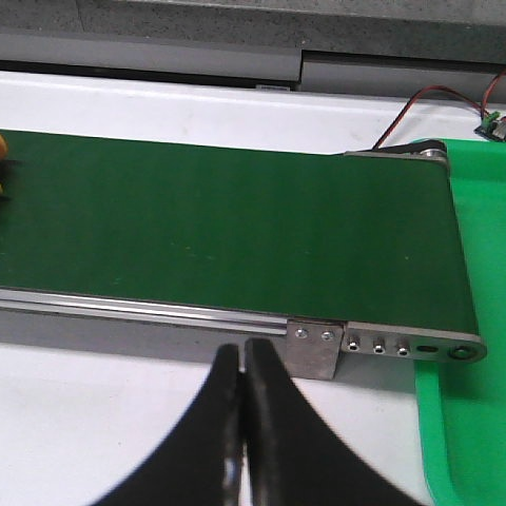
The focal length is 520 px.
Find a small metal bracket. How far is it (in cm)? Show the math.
Position in the image: (313, 342)
Endpoints: (287, 347), (338, 351)
Span in pixels = sqrt((338 - 287)^2 + (351 - 347)^2) = 51 px
Real span: about 3.1 cm
Depth = focal length * real span / span in pixels = 520 * 3.1 / 51 = 31.6 cm
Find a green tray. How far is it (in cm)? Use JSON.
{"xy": [501, 419], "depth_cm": 32.9}
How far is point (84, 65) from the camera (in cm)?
57.8
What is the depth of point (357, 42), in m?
0.500
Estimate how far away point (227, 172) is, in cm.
38.3
